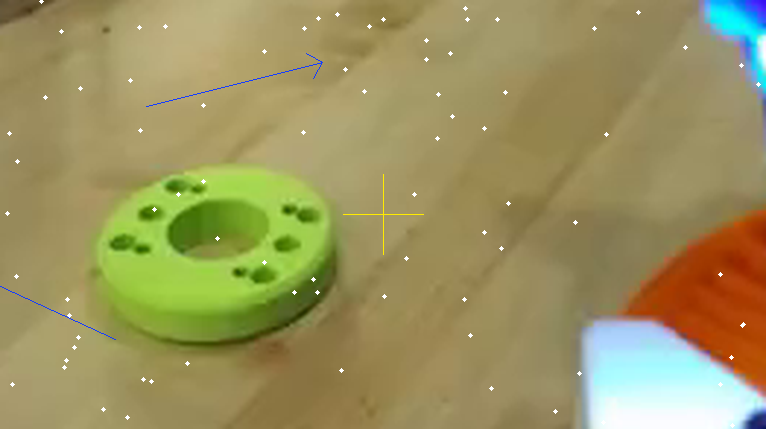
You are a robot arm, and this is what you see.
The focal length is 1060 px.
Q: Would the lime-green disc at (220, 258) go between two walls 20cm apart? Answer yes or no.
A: Yes
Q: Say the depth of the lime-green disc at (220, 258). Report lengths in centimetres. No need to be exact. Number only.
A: 42
